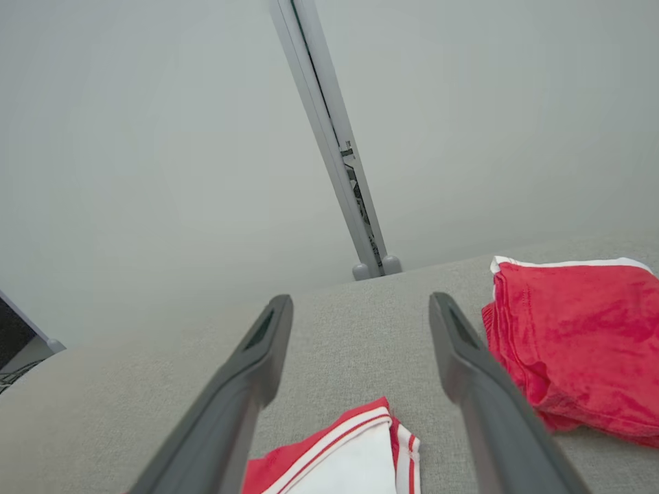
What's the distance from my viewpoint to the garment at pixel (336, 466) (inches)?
8.6 inches.
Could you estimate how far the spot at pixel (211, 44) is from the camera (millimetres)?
610 millimetres.
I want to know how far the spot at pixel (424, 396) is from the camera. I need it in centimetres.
26.4 centimetres.
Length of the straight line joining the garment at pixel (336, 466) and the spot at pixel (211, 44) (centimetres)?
66.0 centimetres.
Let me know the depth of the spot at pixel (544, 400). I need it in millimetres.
182 millimetres.
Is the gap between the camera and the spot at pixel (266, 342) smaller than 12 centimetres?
Yes.
